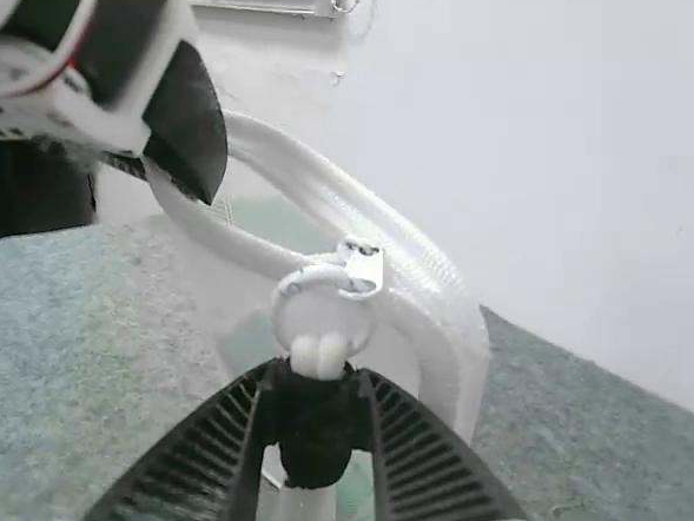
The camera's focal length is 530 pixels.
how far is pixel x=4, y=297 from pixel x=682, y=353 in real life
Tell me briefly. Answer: Around 52.6 centimetres, point to point.
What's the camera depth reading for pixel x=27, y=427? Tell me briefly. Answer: 31.1 centimetres from the camera.
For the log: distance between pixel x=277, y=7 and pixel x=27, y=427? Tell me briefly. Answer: Looks like 52.7 centimetres.
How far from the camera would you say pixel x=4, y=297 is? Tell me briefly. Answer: Estimated at 42.3 centimetres.
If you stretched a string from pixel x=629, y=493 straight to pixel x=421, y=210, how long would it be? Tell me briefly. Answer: approx 31.5 centimetres
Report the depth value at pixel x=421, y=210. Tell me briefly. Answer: Estimated at 55.5 centimetres.
